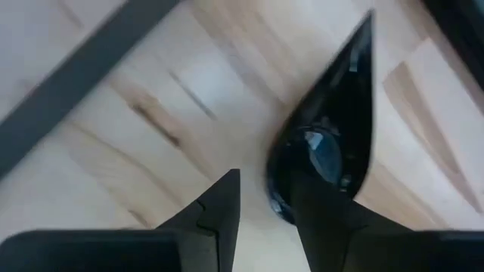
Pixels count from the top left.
Q1. Find the gripper displacement, left-right and up-down in the camera view, that aligns it with the teardrop plate at [329, 143].
1: left: 30 mm and up: 12 mm
2: right: 30 mm and up: 12 mm
A1. 2

Q2. Distance from the jaw tips to the teardrop plate at [329, 143] along the approach axis in millimeters?
A2. 12 mm

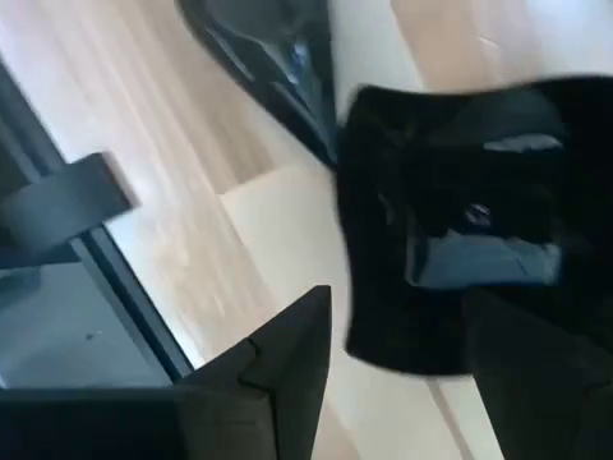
Q3. Find the gripper displacement, left-right and up-down in the camera view, that aligns it with the teardrop plate at [270, 58].
1: right: 37 mm and up: 61 mm
2: right: 37 mm and down: 61 mm
3: left: 37 mm and down: 61 mm
4: left: 37 mm and up: 61 mm
A3. 4

Q4. Distance from the jaw tips to the teardrop plate at [270, 58] along the approach axis?
1: 41 mm
2: 63 mm
3: 17 mm
4: 27 mm
A4. 1

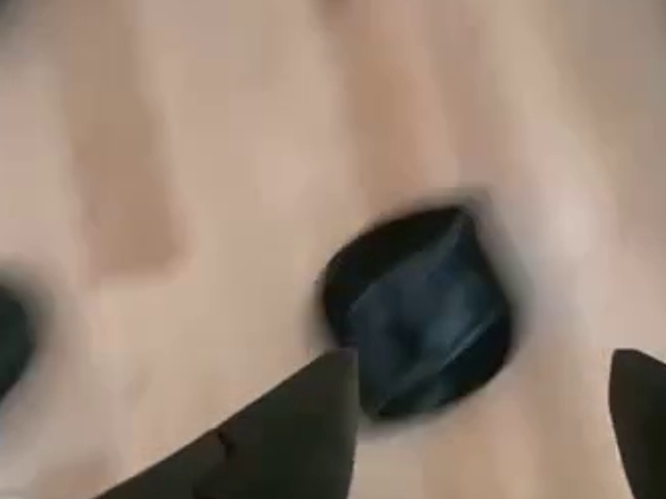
Q5. Distance from the jaw tips to the small black plate at [417, 306] along the approach axis?
1: 86 mm
2: 165 mm
A5. 2

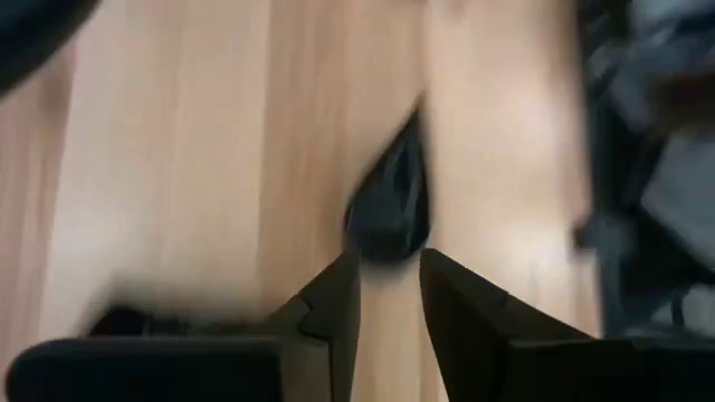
Q6. Distance from the jaw tips to the teardrop plate at [391, 207] along the approach axis?
1: 148 mm
2: 422 mm
3: 250 mm
4: 87 mm
A6. 4

